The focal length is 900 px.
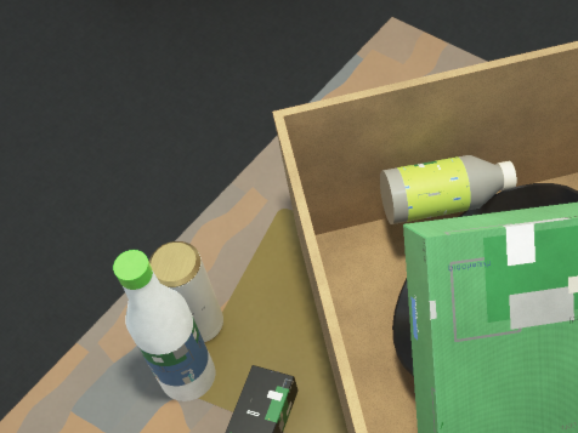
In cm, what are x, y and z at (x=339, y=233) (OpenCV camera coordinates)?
(5.8, 2.0, 104.5)

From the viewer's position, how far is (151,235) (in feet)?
6.210

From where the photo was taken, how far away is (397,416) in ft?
2.996

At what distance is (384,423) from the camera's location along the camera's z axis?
2.987 feet

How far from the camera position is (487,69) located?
2.865 ft

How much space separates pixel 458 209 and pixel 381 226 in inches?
5.32

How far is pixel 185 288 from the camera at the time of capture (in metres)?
0.888

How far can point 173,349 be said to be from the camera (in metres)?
0.858

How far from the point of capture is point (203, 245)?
106.3 cm

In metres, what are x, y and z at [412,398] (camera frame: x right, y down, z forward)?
(0.127, 0.187, 0.922)

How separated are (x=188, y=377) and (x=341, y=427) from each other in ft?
0.536

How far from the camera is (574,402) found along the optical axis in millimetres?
642
